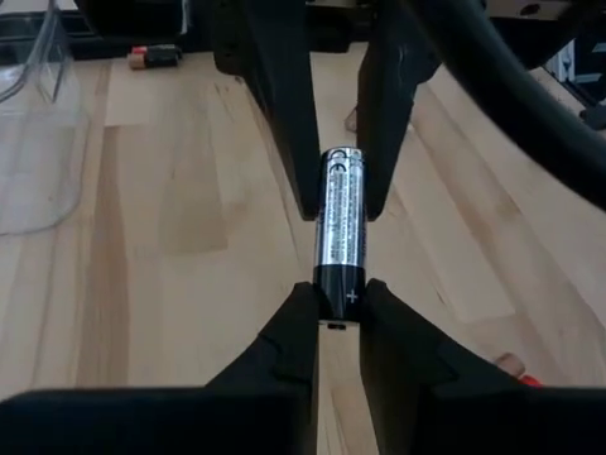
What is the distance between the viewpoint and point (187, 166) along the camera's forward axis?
0.332 metres

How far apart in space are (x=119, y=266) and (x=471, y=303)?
234 millimetres

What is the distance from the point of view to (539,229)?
314 mm

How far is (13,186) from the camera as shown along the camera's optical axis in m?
0.306

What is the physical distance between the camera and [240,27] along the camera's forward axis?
12.9 centimetres

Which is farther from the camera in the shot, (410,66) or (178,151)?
(178,151)

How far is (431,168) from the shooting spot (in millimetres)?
348

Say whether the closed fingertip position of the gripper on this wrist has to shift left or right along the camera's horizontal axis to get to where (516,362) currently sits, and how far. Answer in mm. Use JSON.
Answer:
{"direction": "right", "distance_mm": 114}

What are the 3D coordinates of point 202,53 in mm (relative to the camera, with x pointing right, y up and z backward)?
(-108, 187, -439)

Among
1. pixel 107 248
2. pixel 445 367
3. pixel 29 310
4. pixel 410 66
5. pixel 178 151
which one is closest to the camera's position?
pixel 445 367

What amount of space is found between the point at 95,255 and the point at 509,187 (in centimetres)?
32.2

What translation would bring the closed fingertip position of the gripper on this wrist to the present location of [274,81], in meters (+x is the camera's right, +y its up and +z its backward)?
(-0.017, 0.062, -0.009)

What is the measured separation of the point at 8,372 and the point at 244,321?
0.133m

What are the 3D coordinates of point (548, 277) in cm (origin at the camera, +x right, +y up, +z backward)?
(17.2, -3.5, -28.6)

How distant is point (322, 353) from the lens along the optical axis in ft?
0.791

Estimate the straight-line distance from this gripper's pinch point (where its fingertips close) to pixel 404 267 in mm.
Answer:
185

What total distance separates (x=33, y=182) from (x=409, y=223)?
28.9 centimetres

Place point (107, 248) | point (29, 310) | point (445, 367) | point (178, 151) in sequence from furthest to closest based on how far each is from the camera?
1. point (178, 151)
2. point (107, 248)
3. point (29, 310)
4. point (445, 367)

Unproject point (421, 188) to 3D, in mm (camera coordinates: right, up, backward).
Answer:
(95, 31, -332)

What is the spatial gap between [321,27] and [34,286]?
233 mm

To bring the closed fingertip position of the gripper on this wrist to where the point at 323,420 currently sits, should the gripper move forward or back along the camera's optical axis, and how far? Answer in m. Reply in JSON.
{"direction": "forward", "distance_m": 0.109}

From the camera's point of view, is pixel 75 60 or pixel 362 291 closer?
pixel 362 291

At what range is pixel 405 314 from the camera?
0.279 feet

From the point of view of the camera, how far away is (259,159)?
34.2 centimetres

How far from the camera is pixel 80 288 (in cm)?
25.7

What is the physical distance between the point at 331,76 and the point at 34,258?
31.5cm

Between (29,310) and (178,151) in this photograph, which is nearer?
(29,310)
